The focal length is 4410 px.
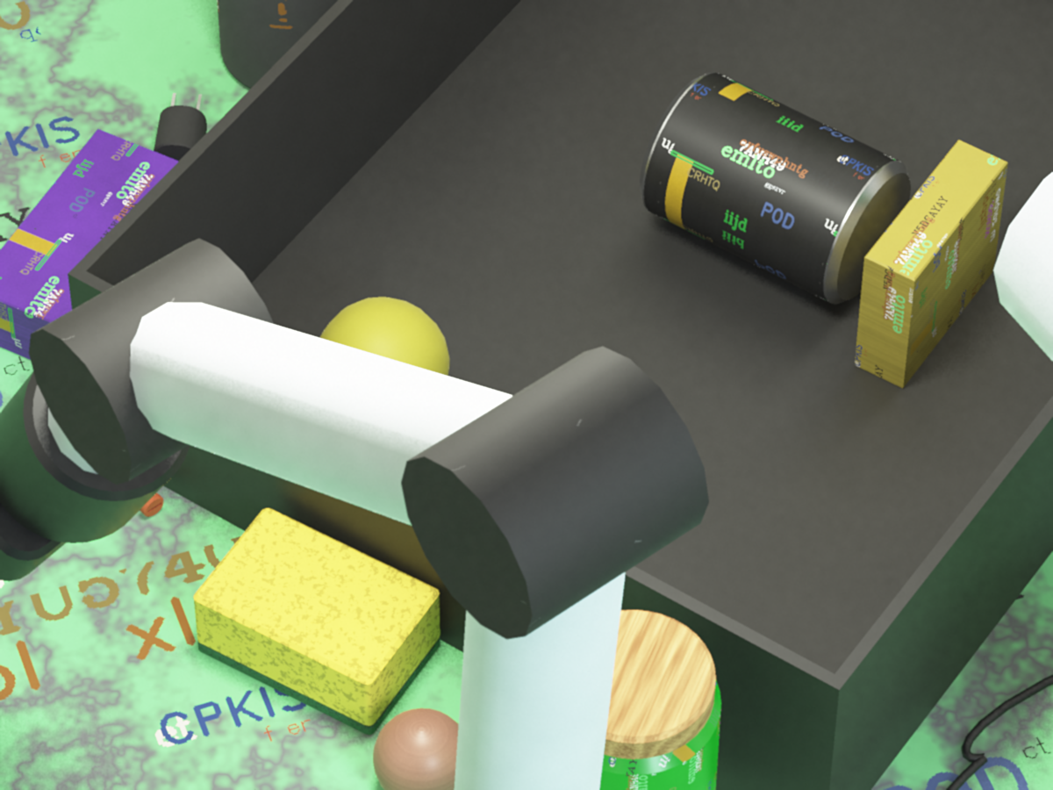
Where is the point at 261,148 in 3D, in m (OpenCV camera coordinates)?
(-0.123, -0.114, 2.044)

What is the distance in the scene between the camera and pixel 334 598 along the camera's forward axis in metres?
1.935

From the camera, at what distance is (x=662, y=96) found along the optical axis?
2.179 meters

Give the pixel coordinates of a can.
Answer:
(771, 185)

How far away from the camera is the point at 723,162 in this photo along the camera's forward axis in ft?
6.764

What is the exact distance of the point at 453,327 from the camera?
6.835 feet

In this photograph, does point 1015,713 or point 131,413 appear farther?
point 1015,713

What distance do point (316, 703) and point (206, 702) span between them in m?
0.049

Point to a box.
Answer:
[930, 263]

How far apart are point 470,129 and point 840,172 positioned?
0.211 meters

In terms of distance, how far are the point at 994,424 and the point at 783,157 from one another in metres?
0.158

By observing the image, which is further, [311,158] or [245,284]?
[311,158]

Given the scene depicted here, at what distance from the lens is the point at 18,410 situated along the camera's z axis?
166.6cm

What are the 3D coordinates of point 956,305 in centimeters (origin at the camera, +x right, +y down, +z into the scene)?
(20.3, -4.2, 207.7)

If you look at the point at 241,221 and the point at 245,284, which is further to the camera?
the point at 241,221

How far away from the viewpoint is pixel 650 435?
1.331 meters

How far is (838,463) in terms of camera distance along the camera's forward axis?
203.2cm

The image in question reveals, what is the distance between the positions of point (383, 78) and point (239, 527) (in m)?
0.249

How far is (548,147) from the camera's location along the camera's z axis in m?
2.157
